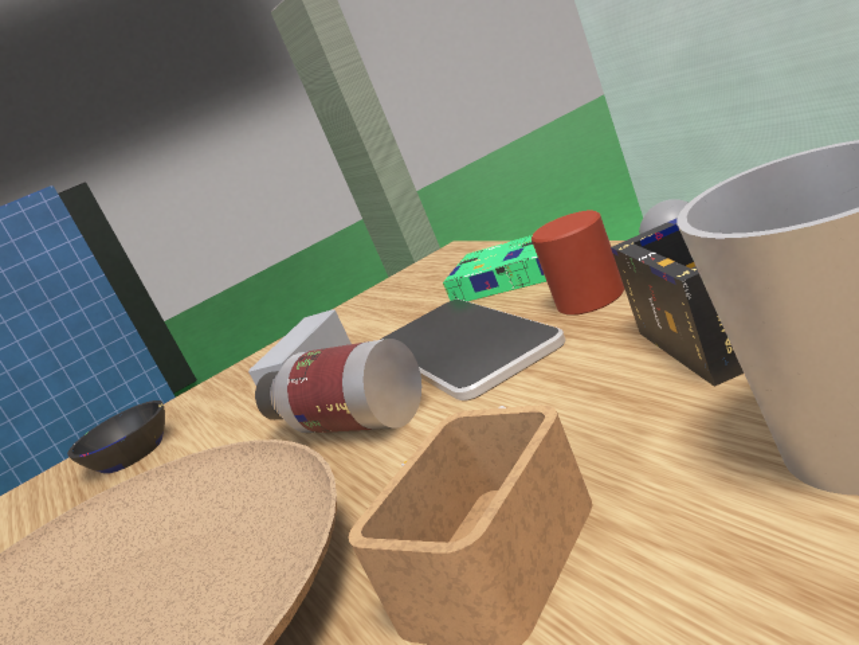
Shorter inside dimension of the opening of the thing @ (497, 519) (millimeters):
44
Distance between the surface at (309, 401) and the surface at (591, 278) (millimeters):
178
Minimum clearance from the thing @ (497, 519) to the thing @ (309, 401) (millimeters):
91
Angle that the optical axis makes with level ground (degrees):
18
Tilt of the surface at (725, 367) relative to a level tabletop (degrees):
90
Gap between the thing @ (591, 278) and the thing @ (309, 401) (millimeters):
99
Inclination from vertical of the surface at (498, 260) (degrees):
89
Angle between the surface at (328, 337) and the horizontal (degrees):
90
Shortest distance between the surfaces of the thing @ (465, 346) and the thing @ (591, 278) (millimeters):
20
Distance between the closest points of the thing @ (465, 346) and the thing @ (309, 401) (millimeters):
10
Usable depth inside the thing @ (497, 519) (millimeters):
36
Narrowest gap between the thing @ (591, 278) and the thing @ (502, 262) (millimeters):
43
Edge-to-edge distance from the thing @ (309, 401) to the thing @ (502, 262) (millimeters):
135
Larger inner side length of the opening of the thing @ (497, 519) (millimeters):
70
